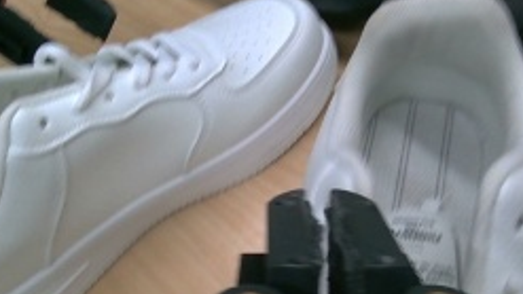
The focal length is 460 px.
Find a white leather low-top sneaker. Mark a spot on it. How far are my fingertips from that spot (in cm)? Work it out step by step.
Where the fingertips would meet: at (317, 231), depth ≈ 11.2 cm
White leather low-top sneaker: at (98, 138), depth ≈ 20.6 cm
Forward = object depth - fingertip depth = 20.6 - 11.2 = 9.4 cm
Right of the fingertips ≈ -9.0 cm
Down from the fingertips ≈ -3.6 cm
Distance = √(forward² + right² + down²) = √(9.4² + (-9.0)² + (-3.6)²) = 13.5 cm
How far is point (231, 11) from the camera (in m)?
0.272
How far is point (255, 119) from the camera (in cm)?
25.1
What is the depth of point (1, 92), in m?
0.215
